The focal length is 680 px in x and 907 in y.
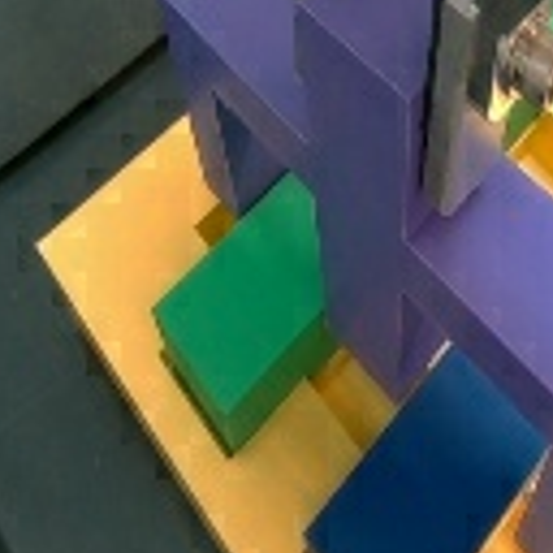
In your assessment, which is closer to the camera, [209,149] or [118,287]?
[209,149]

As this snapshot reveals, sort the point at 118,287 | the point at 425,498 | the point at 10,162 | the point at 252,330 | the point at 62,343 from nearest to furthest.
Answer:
the point at 425,498, the point at 252,330, the point at 118,287, the point at 62,343, the point at 10,162

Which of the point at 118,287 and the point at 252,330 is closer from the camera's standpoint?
the point at 252,330

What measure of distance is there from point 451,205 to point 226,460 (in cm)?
12.1

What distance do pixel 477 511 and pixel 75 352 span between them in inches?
7.45

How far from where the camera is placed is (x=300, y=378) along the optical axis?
0.772 ft

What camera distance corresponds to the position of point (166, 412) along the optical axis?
237 millimetres

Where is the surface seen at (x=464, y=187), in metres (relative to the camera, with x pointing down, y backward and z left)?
(-0.013, -0.134, -0.038)

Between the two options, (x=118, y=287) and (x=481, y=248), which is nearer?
(x=481, y=248)

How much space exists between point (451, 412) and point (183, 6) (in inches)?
4.58

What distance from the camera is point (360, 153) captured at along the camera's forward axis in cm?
14.3

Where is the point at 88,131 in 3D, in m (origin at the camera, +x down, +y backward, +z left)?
(-0.055, -0.353, 0.094)

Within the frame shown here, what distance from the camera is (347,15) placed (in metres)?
0.13

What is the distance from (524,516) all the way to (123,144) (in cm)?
24.7

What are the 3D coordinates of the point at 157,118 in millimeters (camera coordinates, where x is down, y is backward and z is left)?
(-61, -354, 60)

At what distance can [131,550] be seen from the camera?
0.27 meters

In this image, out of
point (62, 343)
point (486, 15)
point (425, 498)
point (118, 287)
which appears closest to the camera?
point (486, 15)

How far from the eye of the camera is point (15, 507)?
28.4 centimetres

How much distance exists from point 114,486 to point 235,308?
10.1 cm

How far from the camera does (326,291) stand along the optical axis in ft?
0.66

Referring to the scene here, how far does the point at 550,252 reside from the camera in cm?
14.2

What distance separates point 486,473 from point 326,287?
0.06m

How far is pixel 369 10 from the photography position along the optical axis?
0.13 m
